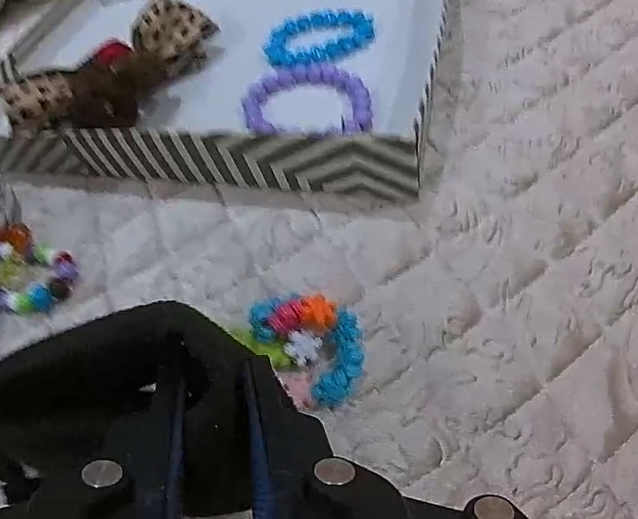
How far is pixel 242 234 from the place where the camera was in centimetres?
22.5

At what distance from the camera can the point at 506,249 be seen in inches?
7.70

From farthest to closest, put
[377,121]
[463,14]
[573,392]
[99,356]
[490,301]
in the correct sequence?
[463,14] → [377,121] → [490,301] → [573,392] → [99,356]

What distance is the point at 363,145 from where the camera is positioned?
0.639 ft

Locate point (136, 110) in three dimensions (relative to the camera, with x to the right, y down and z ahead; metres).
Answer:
(-0.105, -0.089, 0.283)

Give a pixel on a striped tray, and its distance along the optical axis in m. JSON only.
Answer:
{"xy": [200, 158], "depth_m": 0.227}

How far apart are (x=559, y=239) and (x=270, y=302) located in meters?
0.118

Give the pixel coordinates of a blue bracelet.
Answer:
(321, 36)

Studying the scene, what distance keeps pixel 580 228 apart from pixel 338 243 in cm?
10.2

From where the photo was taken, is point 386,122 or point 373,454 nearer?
point 373,454

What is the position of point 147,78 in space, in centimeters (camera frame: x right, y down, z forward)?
(-9.5, -10.4, 27.0)

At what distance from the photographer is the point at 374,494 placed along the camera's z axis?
73mm

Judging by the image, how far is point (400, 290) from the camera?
0.194 metres

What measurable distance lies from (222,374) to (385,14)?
0.284 metres

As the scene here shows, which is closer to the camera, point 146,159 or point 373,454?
point 373,454

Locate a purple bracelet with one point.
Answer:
[309,99]

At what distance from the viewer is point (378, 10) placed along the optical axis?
1.022 ft

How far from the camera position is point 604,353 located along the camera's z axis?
0.162 meters

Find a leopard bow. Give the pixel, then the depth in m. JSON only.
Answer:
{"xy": [175, 32], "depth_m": 0.297}

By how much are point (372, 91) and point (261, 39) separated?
0.100 m

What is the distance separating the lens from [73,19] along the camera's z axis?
393 mm
